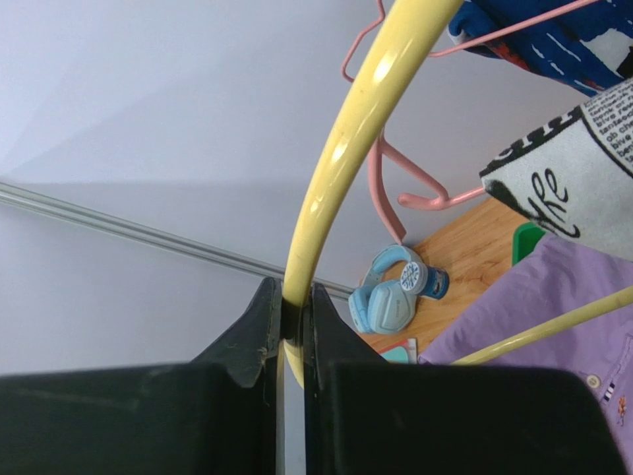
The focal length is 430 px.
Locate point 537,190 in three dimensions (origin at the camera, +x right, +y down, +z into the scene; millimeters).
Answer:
(91, -19, 179)

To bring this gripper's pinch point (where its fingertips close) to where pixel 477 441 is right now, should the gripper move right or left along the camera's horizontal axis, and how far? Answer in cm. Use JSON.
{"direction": "right", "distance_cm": 1.9}

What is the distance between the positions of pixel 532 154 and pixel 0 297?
1009mm

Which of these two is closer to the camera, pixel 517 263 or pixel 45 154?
pixel 517 263

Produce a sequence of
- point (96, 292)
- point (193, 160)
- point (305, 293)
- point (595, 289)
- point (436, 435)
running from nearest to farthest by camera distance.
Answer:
1. point (436, 435)
2. point (305, 293)
3. point (595, 289)
4. point (193, 160)
5. point (96, 292)

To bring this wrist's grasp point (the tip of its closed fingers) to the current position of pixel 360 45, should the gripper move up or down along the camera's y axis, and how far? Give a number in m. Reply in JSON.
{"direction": "up", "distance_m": 0.273}

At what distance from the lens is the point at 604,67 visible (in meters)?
0.338

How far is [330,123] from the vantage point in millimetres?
689

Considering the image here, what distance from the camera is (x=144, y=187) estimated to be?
880 mm

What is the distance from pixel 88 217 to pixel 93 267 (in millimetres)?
121

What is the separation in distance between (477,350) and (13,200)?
99.3 cm

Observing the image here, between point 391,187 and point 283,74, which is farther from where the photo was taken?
point 391,187

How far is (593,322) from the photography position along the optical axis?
51.6 centimetres

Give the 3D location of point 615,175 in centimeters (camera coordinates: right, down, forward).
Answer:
(11.0, -2.3, 16.0)

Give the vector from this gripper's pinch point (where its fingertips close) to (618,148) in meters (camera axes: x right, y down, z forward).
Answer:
(0.115, -0.049, 0.007)

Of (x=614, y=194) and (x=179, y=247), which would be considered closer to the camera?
(x=614, y=194)

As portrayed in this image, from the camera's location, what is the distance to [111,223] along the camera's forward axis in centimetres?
98.9

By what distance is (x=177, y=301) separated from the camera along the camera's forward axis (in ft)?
3.298

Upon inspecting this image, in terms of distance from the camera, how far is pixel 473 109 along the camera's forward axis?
644 millimetres

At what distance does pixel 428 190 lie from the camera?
32.01 inches

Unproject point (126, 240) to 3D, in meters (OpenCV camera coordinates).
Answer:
(-0.461, 0.007, 1.010)

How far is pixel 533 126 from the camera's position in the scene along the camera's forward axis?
2.170 ft

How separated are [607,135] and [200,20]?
0.535 meters

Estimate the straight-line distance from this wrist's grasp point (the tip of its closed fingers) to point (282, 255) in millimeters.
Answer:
933

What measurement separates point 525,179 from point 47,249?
39.96 inches

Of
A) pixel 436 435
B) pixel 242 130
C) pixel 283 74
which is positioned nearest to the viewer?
pixel 436 435
